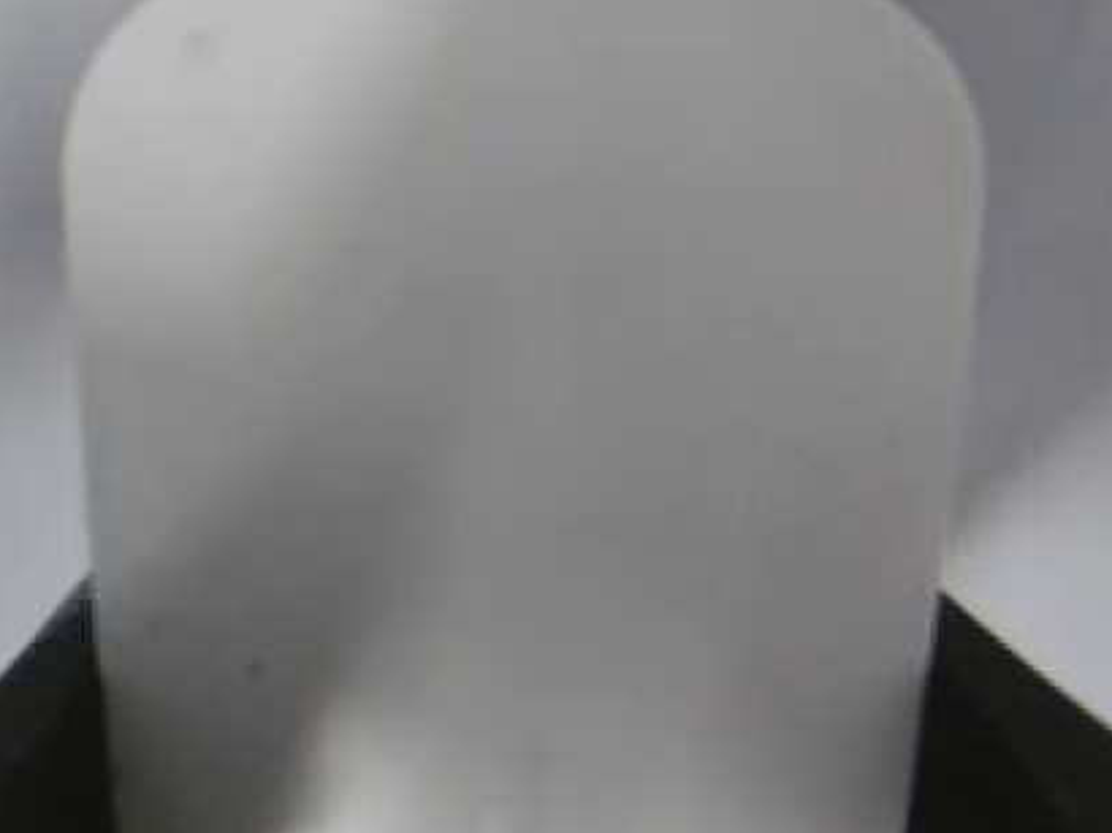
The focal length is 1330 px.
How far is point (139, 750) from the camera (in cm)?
10.0
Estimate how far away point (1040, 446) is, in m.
0.151
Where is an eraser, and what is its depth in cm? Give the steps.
Location: (513, 484)
Endpoints: (88, 514), (947, 514)
Apparent size = 947 − 88 = 859 px
True size ≈ 6.1 cm
Depth = focal length × true size ÷ apparent size = 1330 × 6.1 ÷ 859 = 9.4 cm
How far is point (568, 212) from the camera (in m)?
0.089
